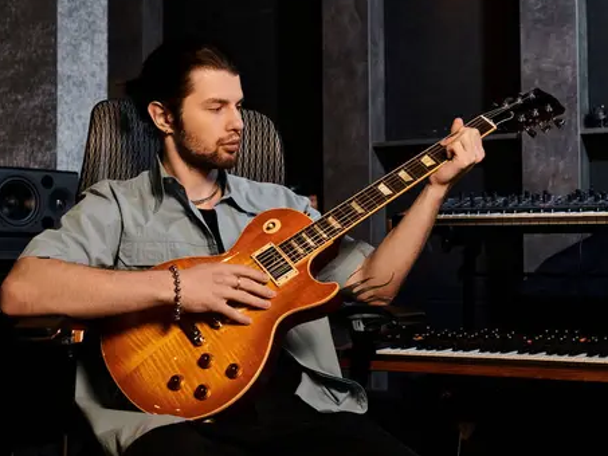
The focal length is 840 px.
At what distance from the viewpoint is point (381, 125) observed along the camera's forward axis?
4.48 m

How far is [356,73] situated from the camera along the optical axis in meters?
4.45

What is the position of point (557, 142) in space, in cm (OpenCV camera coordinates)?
(118, -40, 387)

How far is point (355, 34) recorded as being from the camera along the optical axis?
14.6ft

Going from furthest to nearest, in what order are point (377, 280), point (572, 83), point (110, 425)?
point (572, 83)
point (377, 280)
point (110, 425)

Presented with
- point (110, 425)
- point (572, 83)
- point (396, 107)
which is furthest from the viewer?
point (396, 107)

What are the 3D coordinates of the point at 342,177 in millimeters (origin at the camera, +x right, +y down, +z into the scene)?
(207, -267, 4460)

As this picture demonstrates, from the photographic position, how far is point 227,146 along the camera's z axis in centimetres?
200

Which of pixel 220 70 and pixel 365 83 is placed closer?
pixel 220 70

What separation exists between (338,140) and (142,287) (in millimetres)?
2905

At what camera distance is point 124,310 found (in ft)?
5.56

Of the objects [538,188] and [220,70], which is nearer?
[220,70]

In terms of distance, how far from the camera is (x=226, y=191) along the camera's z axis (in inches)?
82.2

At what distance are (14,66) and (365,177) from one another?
2.17 metres

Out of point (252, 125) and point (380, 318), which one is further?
point (252, 125)

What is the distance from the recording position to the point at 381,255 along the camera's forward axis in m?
1.98

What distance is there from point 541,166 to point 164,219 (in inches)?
95.8

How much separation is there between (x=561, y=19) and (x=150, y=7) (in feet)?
8.55

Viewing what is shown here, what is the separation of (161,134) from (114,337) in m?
0.65

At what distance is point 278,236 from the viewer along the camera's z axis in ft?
6.01

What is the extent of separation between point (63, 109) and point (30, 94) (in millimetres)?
250

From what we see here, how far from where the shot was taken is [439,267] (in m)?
4.45

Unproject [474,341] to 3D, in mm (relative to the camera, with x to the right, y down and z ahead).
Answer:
(507, 337, 2486)
